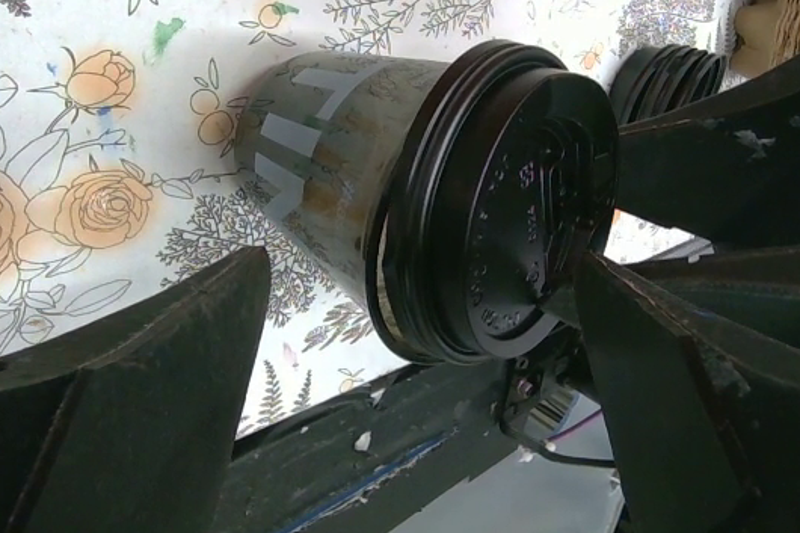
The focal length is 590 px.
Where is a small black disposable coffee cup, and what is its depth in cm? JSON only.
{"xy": [447, 187], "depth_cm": 13.1}
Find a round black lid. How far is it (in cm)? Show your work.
Position in the image: (501, 195)
Endpoints: (485, 359), (517, 45)
Apparent size = √((517 - 485)² + (359 - 45)²) = 316 px
Actual size ≈ 7.9 cm
Distance from the camera = focal length · actual size / apparent size = 590 · 7.9 / 316 = 14.8 cm
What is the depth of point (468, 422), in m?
0.408
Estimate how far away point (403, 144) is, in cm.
13.6
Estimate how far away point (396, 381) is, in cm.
33.1
